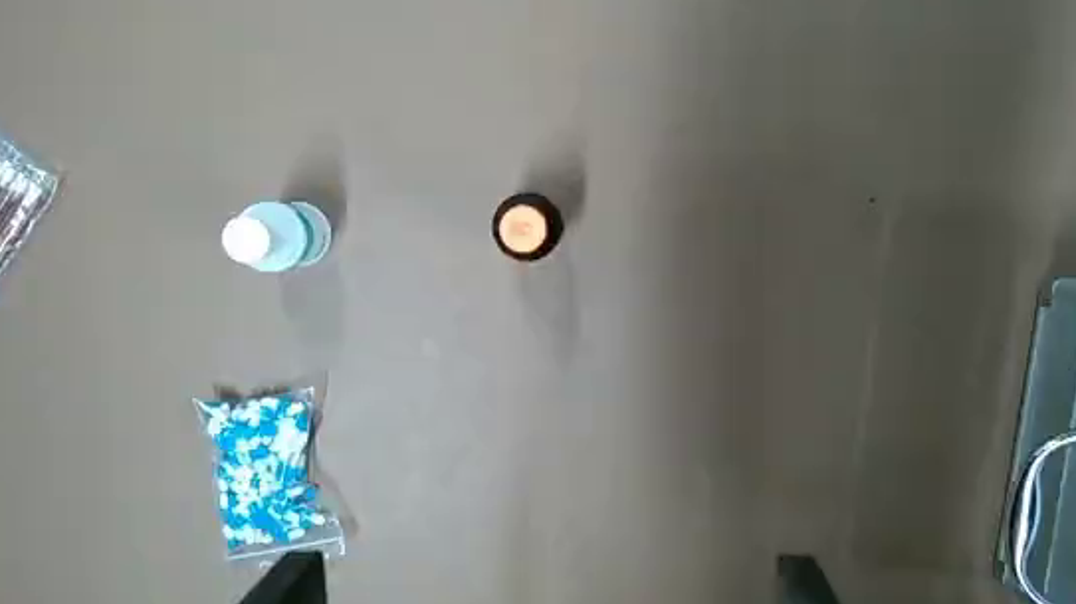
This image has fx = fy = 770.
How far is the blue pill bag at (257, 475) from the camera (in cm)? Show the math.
True span: about 7.8 cm
Endpoints: (214, 484), (317, 465)
Span in pixels = sqrt((317 - 214)^2 + (484 - 465)^2) = 105 px
Distance from the camera = focal length * true span / span in pixels = 770 * 7.8 / 105 = 57.2 cm
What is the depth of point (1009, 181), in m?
0.569
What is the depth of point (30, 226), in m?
0.556
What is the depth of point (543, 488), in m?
0.595
